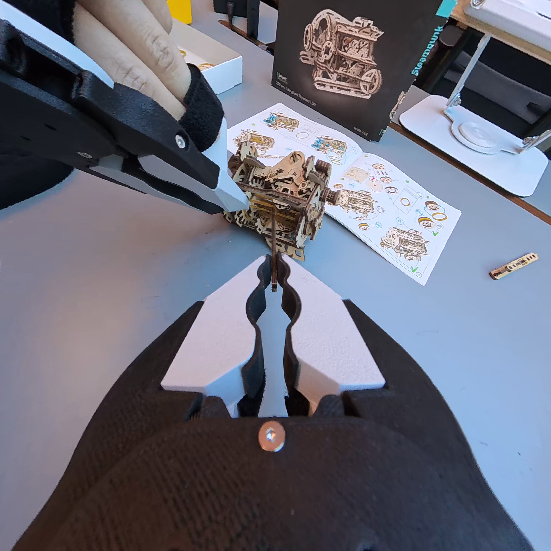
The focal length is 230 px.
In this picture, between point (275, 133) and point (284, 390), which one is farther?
point (275, 133)

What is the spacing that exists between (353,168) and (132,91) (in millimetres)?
273

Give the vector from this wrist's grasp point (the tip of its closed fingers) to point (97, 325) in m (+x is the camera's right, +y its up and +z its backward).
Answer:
(-0.135, -0.051, -0.024)

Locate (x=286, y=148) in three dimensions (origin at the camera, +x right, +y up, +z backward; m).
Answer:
(0.014, 0.167, -0.304)

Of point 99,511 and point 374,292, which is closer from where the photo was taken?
point 99,511

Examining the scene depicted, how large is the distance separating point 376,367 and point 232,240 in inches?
7.40

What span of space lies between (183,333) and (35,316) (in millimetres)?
176

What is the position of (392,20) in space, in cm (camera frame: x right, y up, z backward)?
(12.4, 27.0, -24.5)

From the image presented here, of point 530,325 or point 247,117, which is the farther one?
point 247,117

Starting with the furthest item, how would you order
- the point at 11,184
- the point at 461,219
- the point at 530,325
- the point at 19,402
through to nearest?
the point at 461,219 → the point at 530,325 → the point at 11,184 → the point at 19,402

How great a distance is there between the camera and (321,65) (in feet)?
1.03

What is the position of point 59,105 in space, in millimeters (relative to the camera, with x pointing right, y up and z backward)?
(-74, 59, -80)

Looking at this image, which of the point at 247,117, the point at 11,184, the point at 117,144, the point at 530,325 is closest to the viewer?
the point at 117,144

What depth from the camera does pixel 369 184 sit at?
288 mm

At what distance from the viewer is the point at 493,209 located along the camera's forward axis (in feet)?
1.02

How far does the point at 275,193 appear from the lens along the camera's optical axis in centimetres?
18.9

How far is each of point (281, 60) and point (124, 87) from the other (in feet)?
1.17

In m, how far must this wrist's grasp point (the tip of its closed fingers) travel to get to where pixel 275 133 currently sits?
0.24

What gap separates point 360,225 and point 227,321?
0.714ft

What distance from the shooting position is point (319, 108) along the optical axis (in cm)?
35.4

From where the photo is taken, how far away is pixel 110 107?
0.09 meters

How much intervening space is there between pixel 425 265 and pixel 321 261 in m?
0.12

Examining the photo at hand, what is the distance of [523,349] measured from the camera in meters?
0.22

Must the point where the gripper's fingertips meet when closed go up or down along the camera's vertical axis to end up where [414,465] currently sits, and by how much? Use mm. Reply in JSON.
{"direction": "down", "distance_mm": 51}

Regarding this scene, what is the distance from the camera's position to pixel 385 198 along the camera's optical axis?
0.931 feet

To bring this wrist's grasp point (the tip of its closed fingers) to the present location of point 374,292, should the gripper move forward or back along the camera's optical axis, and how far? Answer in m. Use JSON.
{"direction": "forward", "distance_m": 0.073}

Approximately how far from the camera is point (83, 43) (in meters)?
0.09
